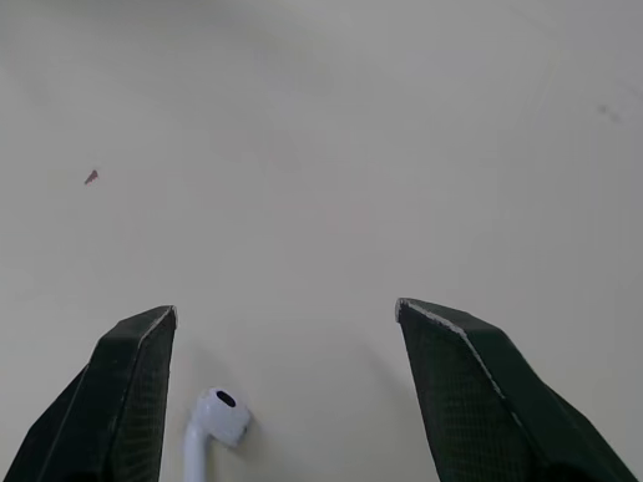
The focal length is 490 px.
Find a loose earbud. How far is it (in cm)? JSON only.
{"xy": [208, 434], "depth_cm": 13.4}
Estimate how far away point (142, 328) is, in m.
0.081
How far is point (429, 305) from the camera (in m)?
0.098
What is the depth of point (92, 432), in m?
0.061
